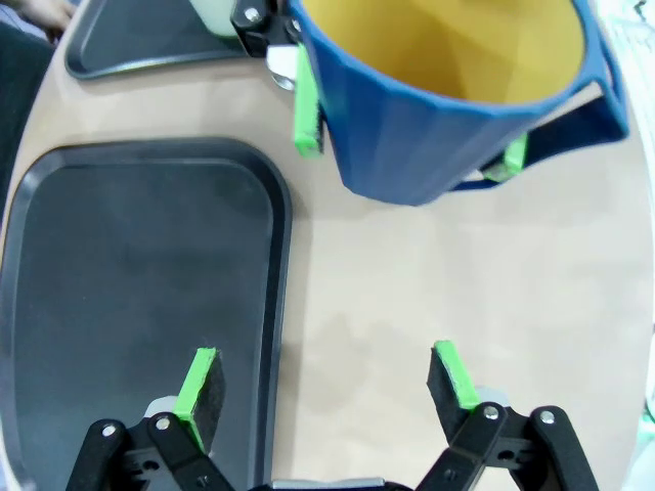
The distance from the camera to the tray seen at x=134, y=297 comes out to 9.5 inches.
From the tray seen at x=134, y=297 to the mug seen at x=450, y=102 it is 9.8 inches.
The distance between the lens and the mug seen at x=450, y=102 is 2.4 inches.
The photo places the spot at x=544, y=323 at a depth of 8.9 inches.
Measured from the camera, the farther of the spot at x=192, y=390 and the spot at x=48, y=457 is the spot at x=48, y=457.
